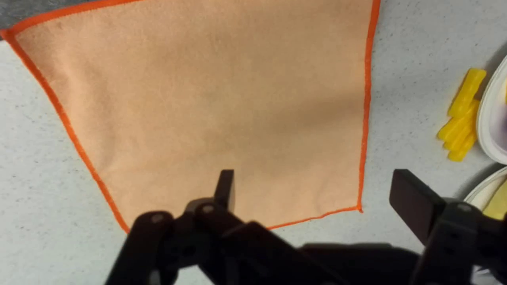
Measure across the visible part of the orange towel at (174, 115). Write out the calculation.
True span ≈ 29.1 cm
Edges: (60, 115), (367, 115)
Apparent span = 367 − 60 = 307 px
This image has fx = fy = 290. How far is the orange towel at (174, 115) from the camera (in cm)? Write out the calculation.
Depth = focal length × true span ÷ apparent span = 290 × 29.1 ÷ 307 = 27.5 cm
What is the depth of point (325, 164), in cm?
32.7
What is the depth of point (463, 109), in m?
0.308
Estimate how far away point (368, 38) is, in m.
0.263
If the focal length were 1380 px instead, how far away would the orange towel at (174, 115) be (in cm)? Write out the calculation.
Depth = focal length × true span ÷ apparent span = 1380 × 29.1 ÷ 307 = 130.8 cm
